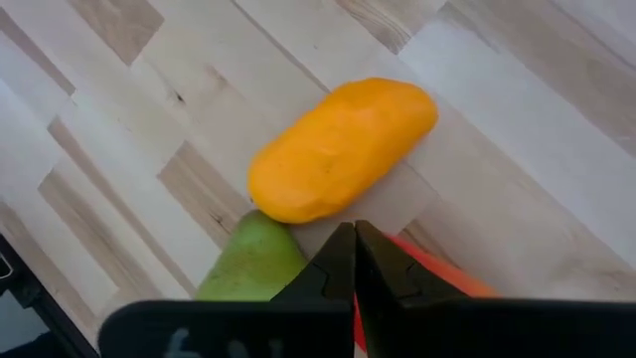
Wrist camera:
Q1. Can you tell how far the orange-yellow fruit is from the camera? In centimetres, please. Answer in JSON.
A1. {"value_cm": 16.3}

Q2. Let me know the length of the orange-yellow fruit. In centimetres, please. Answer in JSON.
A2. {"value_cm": 10.5}

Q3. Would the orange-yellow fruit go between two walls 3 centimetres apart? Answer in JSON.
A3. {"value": false}

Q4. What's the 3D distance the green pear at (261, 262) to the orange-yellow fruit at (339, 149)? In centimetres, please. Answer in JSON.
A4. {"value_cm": 7.2}

